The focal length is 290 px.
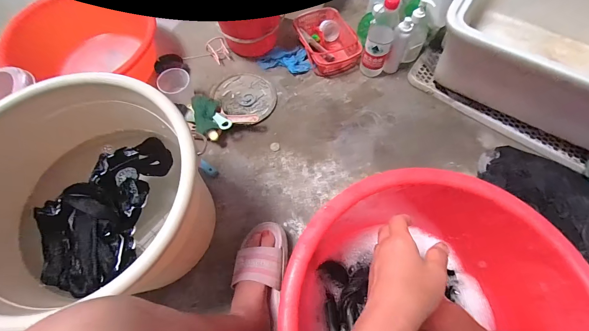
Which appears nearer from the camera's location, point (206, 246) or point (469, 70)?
point (206, 246)

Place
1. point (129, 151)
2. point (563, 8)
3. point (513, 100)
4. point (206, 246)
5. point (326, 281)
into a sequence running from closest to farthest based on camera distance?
1. point (326, 281)
2. point (129, 151)
3. point (206, 246)
4. point (513, 100)
5. point (563, 8)

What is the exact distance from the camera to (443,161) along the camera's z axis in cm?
70.4

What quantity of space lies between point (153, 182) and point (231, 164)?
8.29 inches

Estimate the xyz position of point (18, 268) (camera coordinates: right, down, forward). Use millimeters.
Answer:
(-391, 146, 403)

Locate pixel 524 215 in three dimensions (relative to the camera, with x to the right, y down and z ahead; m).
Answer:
(0.274, 0.060, 0.339)

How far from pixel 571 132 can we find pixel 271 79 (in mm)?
716

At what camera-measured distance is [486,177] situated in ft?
2.191

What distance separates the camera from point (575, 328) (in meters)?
0.318

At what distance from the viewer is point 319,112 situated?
29.50 inches

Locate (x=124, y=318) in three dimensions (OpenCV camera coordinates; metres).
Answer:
(-0.105, 0.095, 0.176)

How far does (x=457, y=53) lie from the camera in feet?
2.084

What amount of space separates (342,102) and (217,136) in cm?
33.7

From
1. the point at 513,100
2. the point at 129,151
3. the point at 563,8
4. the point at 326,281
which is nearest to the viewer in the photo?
the point at 326,281

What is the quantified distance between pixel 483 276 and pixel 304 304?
27.8 cm

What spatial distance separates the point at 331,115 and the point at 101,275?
0.583m

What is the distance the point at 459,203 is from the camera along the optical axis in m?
0.428

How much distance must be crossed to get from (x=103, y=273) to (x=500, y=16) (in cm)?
110.2

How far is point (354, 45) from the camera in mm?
794

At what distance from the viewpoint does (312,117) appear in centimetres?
74.3

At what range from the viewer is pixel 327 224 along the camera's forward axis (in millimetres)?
333

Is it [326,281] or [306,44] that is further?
[306,44]

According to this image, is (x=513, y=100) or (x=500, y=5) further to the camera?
(x=500, y=5)
